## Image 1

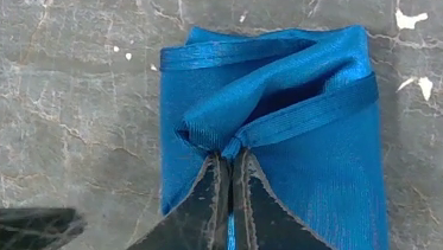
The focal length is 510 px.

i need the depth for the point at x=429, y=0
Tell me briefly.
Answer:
Approximately 17.9 cm.
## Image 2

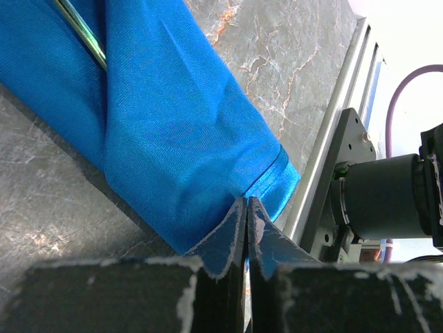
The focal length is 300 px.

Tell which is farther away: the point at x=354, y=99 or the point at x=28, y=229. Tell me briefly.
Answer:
The farther one is the point at x=354, y=99.
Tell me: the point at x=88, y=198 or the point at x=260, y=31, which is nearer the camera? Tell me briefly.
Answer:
That's the point at x=88, y=198.
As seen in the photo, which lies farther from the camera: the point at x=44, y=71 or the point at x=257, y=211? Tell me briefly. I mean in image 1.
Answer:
The point at x=44, y=71, by depth.
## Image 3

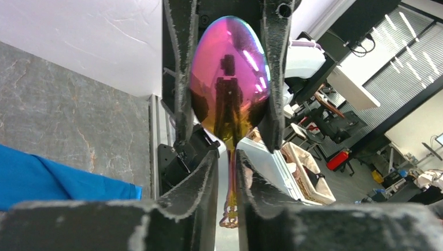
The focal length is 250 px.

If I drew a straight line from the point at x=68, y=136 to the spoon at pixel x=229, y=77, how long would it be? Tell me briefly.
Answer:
Roughly 47.3 cm in a straight line.
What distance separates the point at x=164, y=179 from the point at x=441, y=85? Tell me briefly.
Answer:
Straight line: 441.9 cm.
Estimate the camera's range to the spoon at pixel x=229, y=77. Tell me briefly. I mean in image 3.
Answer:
Maybe 10.7 cm.
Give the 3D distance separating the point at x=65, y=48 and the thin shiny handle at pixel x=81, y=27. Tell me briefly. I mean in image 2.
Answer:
Around 0.9 cm, point to point.
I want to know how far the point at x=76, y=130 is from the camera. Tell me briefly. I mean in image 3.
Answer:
Maybe 50.0 cm.
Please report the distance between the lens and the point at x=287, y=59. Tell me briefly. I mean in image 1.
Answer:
I'd say 15.9 cm.
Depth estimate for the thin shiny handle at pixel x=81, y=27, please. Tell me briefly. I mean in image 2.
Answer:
About 11.0 cm.
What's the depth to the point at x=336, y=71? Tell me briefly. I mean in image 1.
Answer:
16.4 cm or so.
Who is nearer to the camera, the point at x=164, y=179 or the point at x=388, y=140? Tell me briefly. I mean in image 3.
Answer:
The point at x=164, y=179 is the nearer one.
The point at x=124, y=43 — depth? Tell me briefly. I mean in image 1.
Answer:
It's 22.9 cm away.
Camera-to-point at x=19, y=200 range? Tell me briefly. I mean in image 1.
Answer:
Roughly 25.8 cm.
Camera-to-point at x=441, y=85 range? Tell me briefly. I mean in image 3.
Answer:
Maybe 343.2 cm.
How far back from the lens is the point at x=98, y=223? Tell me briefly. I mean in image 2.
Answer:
Roughly 11.6 cm from the viewpoint.
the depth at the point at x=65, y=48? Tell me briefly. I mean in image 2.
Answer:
10.9 cm.
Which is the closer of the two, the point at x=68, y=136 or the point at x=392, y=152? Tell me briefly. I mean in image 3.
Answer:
The closer one is the point at x=68, y=136.
